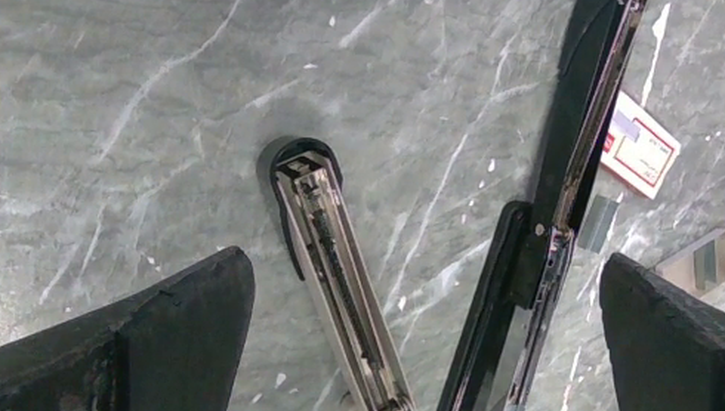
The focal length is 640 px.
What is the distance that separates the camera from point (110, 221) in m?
0.254

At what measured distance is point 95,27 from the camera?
233 millimetres

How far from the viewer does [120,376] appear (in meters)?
0.096

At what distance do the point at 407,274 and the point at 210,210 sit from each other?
10.2 cm

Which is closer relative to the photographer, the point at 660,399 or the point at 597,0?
the point at 660,399

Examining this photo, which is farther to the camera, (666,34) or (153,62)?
(666,34)

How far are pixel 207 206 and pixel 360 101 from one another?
77 mm

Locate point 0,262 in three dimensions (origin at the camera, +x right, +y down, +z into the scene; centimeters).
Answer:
(-12.6, 2.0, 24.4)

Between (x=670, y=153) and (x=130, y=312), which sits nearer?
(x=130, y=312)

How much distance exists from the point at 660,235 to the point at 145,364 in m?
0.369

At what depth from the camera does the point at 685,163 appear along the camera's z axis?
0.386 metres

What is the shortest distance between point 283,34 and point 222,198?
0.071 m

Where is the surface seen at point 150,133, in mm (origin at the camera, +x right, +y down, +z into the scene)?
(-78, -27, 251)

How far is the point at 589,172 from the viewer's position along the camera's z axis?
31.6 cm

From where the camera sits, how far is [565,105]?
313 millimetres

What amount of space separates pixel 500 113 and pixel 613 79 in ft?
0.192

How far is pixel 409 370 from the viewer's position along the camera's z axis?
33.6 cm

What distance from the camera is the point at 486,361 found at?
0.341m

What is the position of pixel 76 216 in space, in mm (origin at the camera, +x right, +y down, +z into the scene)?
(-103, 4, 249)

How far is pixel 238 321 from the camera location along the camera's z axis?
5.78 inches

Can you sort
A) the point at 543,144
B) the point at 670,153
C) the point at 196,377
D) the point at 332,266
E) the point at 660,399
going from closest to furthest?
the point at 660,399 → the point at 196,377 → the point at 332,266 → the point at 543,144 → the point at 670,153

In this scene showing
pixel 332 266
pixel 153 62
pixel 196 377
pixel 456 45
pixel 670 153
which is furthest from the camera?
pixel 670 153

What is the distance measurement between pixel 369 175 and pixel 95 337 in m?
0.204
